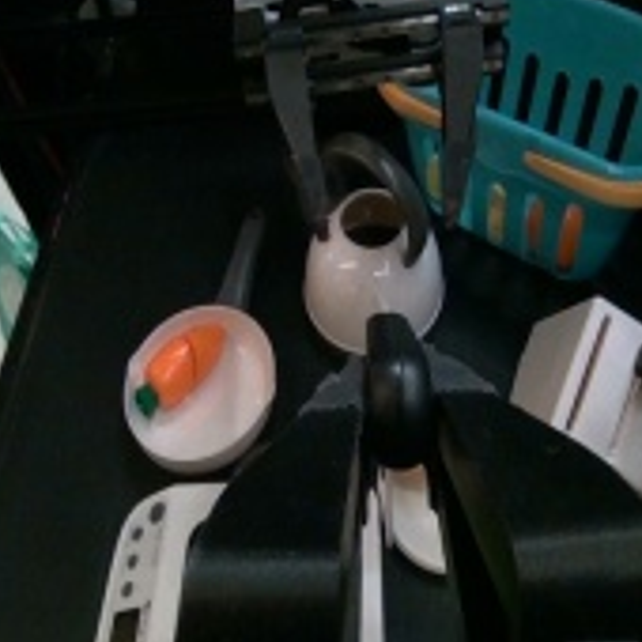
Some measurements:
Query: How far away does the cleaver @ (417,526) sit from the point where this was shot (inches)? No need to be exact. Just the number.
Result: 16
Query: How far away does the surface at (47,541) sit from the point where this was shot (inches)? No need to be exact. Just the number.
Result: 17
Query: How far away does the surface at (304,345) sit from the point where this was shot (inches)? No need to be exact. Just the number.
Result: 20
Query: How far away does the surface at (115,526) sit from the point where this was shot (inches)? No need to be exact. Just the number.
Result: 17
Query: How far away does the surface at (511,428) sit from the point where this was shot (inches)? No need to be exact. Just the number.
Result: 4
